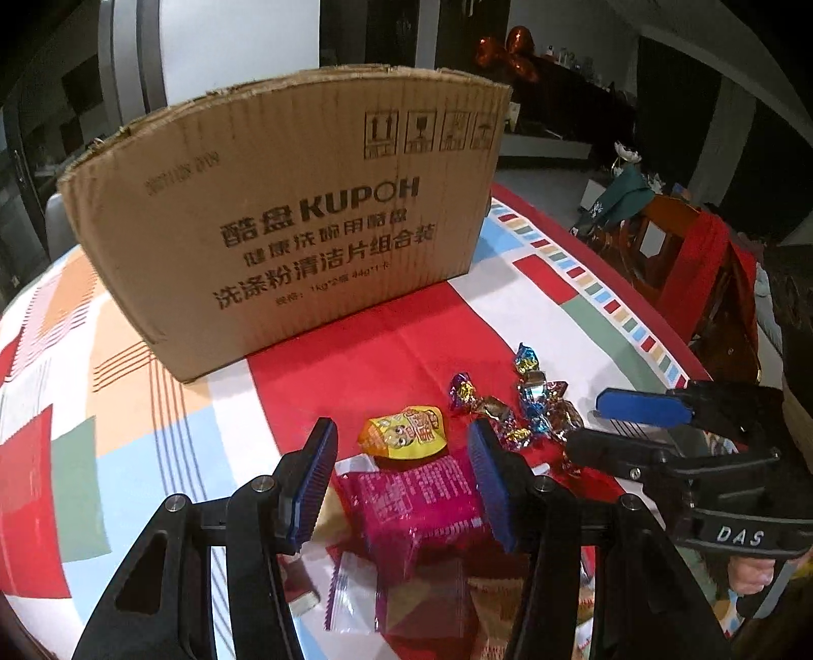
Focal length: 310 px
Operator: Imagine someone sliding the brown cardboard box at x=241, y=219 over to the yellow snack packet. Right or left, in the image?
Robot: right
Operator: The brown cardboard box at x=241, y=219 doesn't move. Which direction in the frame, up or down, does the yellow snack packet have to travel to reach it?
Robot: up
